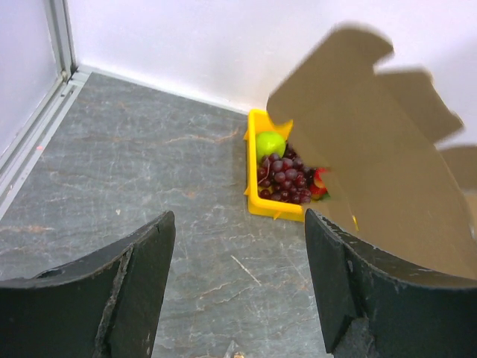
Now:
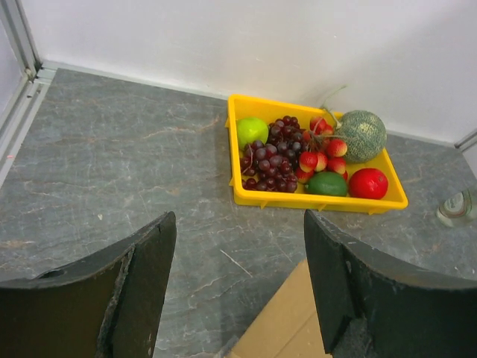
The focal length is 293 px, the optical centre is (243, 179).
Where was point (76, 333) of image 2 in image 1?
on the gripper
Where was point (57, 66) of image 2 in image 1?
[91, 70]
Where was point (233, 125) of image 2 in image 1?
[252, 137]
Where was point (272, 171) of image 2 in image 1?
[287, 183]
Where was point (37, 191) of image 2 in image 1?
[61, 181]
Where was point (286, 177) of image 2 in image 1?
[300, 191]
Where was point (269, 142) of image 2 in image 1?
[285, 156]
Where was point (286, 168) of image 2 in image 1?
[301, 182]
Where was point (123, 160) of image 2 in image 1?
[144, 161]
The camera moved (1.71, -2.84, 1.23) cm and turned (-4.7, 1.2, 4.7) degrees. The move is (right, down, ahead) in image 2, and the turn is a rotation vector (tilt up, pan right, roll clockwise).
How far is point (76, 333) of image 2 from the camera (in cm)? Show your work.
Same point in image 1: it moves with the camera, so can't triangulate
Depth ≈ 6.2 cm
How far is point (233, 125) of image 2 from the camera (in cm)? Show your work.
Same point in image 1: (252, 137)
Lens distortion: small
With the camera's turn undone = (252, 137) rotated by (4.7, -1.2, -4.7) degrees = (241, 112)
Disparity in y = 112 - 125 = -13 px
Pixels from centre = 112 - 179 = -67 px
Depth = (focal length · move down - pixels from centre · move ahead) / disparity = (293 · (-2.84) - (-67) · 1.23) / (-13) = (-832.12 - (-82.41)) / (-13) = -749.71 / (-13) = 57.7 cm
